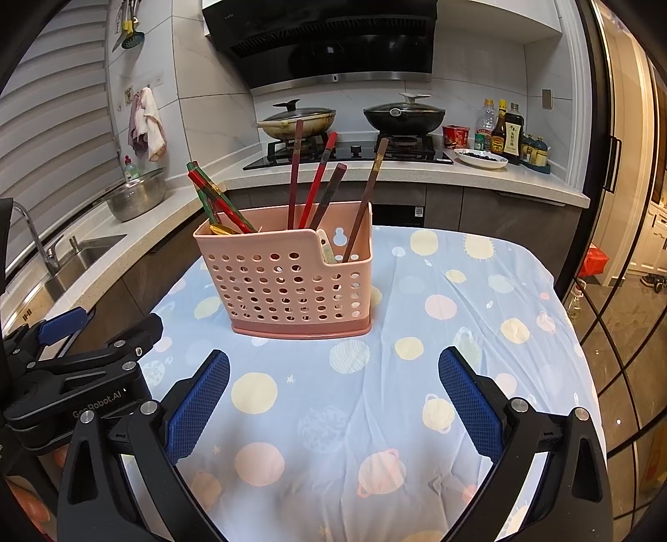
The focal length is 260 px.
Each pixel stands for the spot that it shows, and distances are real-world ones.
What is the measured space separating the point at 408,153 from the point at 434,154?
97 millimetres

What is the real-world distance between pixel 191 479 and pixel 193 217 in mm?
717

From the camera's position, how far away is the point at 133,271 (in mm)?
490

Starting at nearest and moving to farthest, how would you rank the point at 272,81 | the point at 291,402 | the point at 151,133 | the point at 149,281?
the point at 291,402 → the point at 149,281 → the point at 151,133 → the point at 272,81

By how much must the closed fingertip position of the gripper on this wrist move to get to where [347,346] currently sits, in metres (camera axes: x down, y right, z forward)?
(0.041, 0.013, 0.169)

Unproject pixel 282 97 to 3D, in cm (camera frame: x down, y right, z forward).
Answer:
(-94.8, -27.2, 108.0)

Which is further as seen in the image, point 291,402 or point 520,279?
point 520,279

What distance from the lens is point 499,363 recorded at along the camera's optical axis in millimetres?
249

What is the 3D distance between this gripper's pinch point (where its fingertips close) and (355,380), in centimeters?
14.9

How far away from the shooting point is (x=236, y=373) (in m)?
0.27

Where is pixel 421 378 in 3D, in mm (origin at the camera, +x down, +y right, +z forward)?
(105, 92, 252)

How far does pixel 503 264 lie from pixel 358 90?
3.610ft

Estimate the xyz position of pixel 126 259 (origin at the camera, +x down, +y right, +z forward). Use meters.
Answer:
(-0.047, -0.488, 0.456)

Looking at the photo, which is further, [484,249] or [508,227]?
[508,227]

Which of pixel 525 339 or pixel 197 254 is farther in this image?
pixel 197 254

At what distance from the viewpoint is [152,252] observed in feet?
1.79

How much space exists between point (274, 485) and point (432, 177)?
0.78 meters

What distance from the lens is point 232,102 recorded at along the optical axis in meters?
0.94

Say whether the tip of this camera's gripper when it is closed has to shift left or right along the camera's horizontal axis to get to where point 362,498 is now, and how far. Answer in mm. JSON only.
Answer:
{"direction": "right", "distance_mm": 22}

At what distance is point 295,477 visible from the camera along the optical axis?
0.589 ft

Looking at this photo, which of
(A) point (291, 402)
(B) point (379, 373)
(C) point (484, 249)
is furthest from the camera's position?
(C) point (484, 249)

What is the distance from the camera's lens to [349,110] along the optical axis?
108.0cm

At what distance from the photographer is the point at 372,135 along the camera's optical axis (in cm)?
112.9

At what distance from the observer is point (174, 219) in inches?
23.80

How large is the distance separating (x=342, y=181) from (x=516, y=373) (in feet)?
2.26

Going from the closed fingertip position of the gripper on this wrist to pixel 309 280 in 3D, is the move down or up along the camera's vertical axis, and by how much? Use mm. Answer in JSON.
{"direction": "up", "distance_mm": 36}

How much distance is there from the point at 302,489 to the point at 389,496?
0.07 m
